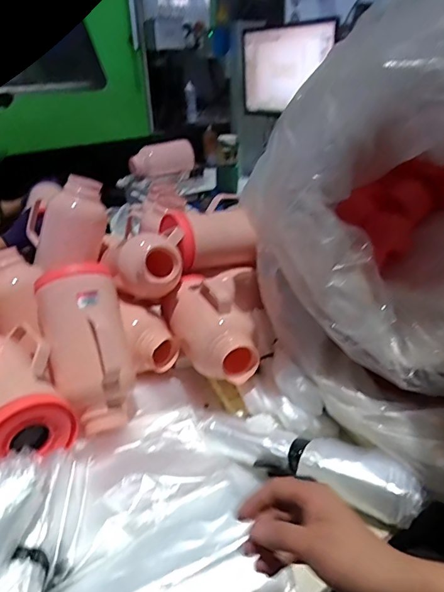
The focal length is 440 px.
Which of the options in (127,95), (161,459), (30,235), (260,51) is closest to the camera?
(161,459)

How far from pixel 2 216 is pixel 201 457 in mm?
1193

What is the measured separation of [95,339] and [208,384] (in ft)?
0.874

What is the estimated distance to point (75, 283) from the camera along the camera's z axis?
27.31 inches

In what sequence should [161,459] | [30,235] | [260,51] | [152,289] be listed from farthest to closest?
[260,51] → [30,235] → [152,289] → [161,459]

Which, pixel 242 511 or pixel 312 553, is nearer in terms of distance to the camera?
pixel 312 553

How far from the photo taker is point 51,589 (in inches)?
19.67

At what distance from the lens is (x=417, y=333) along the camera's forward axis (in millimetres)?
610

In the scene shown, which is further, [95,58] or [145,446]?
[95,58]

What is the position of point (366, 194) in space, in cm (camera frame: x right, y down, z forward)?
(27.4, -19.2, 82.2)

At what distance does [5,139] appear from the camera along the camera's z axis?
51.81 inches

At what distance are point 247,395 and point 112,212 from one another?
151.7 cm

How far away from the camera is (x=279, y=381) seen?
2.373 ft

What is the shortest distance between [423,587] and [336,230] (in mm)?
410

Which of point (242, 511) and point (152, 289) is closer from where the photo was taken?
point (242, 511)

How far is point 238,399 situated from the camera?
771 millimetres

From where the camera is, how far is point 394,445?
60.7 cm

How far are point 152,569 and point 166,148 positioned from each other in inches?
59.47

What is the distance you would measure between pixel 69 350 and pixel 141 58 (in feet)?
5.667

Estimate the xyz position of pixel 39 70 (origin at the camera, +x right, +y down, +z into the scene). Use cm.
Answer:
(-76.3, -94.4, 181.9)

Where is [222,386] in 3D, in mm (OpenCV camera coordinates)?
(1, 168, 806)

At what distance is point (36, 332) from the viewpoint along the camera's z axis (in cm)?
69.7

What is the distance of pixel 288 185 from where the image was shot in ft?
2.014
